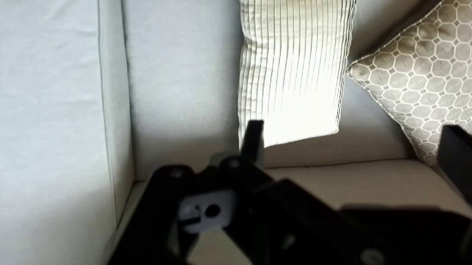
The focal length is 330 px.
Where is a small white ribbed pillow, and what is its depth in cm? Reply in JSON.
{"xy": [295, 55], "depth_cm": 69.0}
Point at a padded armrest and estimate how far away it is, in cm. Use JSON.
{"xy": [49, 99], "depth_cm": 64.0}
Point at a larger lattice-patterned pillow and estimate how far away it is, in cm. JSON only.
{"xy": [460, 59], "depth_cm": 80.1}
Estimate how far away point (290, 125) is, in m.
0.74
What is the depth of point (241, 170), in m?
0.11
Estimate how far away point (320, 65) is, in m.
0.72
